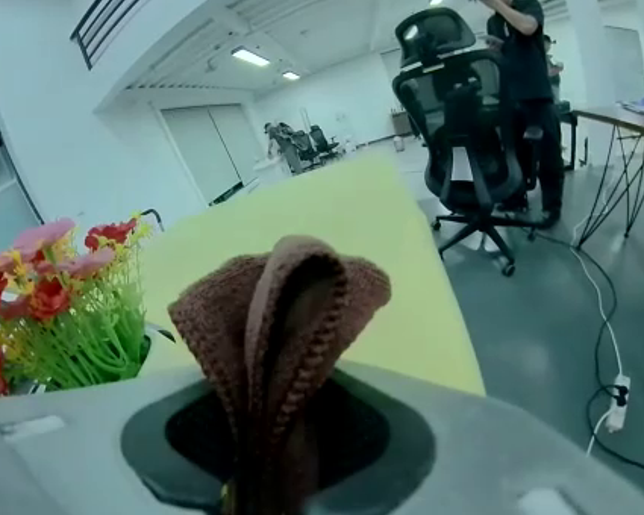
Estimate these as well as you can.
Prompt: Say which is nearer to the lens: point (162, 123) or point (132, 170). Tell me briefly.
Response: Comparing point (162, 123) and point (132, 170), the smaller distance from the camera belongs to point (132, 170).

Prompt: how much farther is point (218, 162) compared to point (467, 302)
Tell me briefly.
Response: The difference in camera distance, point (218, 162) minus point (467, 302), is 3.43 m.

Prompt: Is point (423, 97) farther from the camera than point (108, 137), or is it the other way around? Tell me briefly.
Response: Comparing point (108, 137) and point (423, 97), the more distant object is point (108, 137).

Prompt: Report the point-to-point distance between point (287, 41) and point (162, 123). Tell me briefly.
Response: As the crow flies, point (287, 41) to point (162, 123) is 2.73 m.

